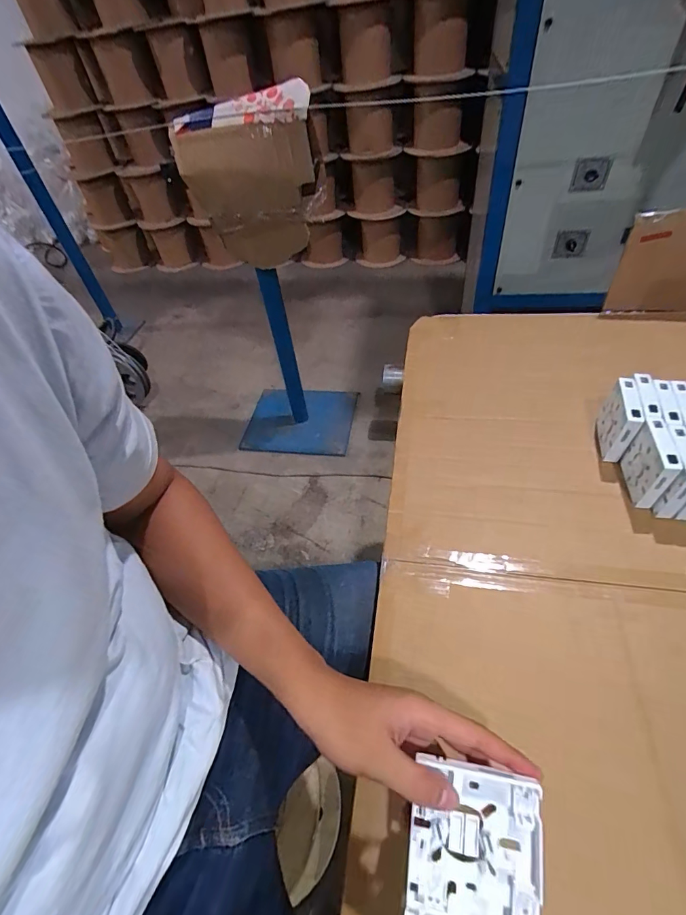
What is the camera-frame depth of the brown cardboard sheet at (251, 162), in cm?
106.2
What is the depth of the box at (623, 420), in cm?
59.4
